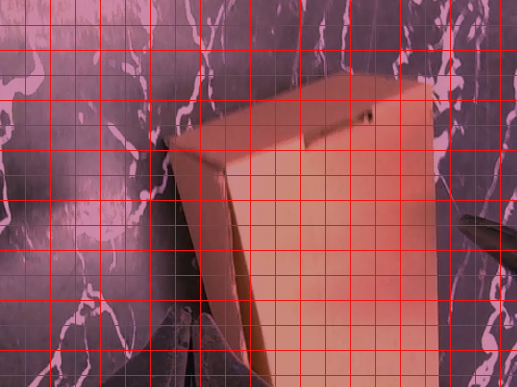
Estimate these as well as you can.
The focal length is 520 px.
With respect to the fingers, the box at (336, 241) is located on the right.
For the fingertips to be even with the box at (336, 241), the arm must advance 48 millimeters.
